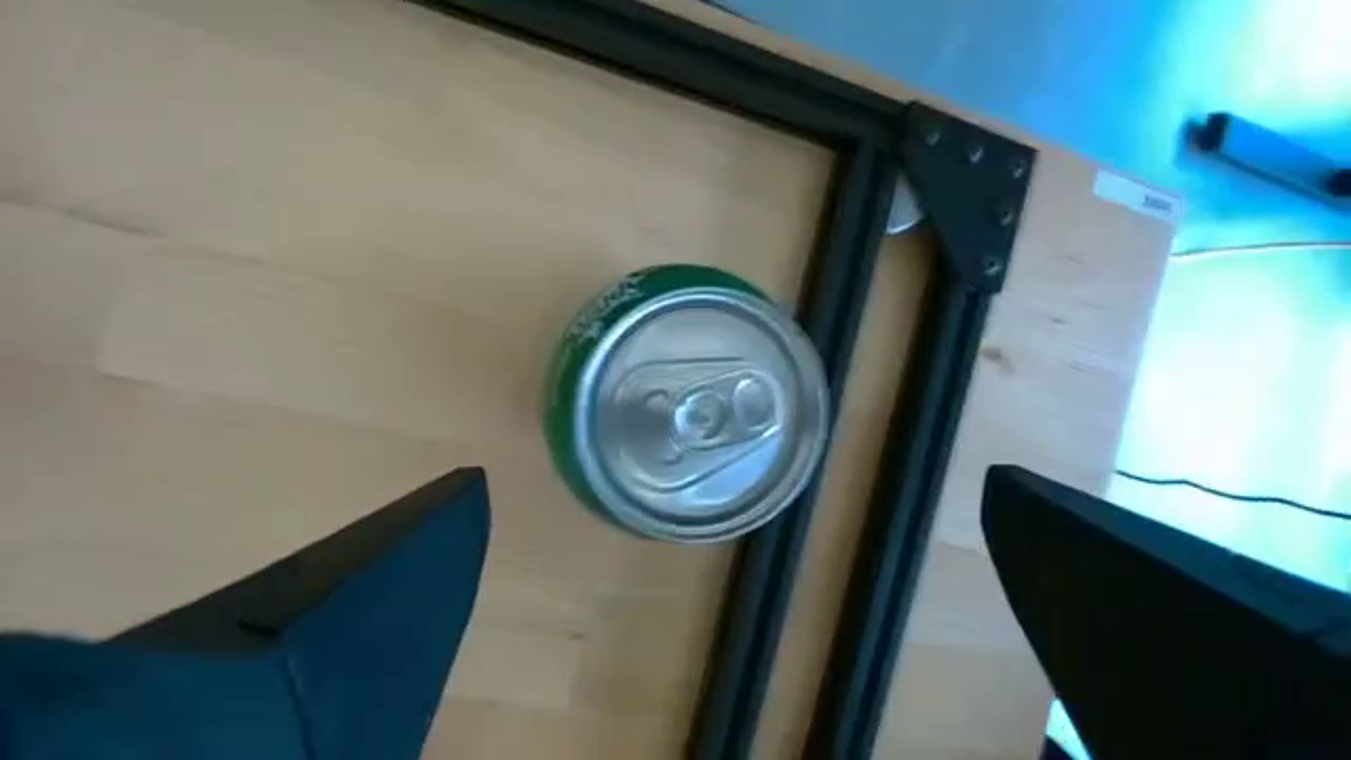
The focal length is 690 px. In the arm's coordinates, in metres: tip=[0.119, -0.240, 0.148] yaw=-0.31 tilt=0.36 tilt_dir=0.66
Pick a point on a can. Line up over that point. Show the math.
Can: at (687, 400)
Spot straight below the gripper: (688, 454)
Offset right in the picture ≈ 0.000 m
Offset up in the picture ≈ 0.012 m
Picture right, in the arm's axes = (cos(yaw), sin(yaw)) = (cos(-0.31), sin(-0.31)) = (0.952, -0.305)
Picture up, in the arm's axes = (-sin(yaw), cos(yaw)) = (0.305, 0.952)
Move = offset right × picture right + offset up × picture up = 0.000 × (0.952, -0.305) + 0.012 × (0.305, 0.952) = (0.004, 0.011) m
Target = tip + move = (0.119, -0.240) + (0.004, 0.011) = (0.123, -0.229) m
Length of the move = √(0.004² + 0.011²) = 0.012 m
Already lined up (within 0.02 m)? 0.012 < 0.02, so yes
